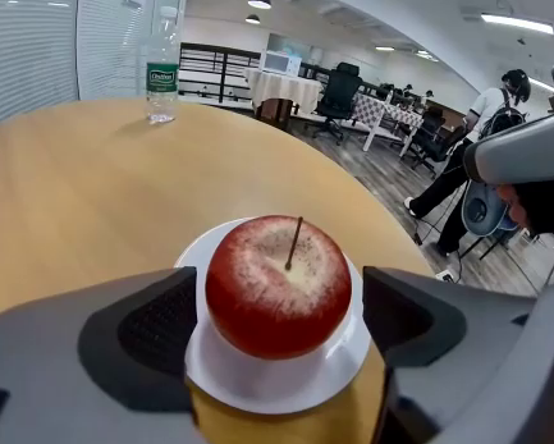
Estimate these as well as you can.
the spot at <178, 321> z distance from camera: 9.0 cm
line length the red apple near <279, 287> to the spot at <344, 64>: 330.4 cm
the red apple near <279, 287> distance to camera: 9.6 cm
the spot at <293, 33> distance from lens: 308.4 cm
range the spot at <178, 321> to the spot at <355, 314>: 12.4 cm
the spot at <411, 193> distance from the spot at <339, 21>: 457.4 cm
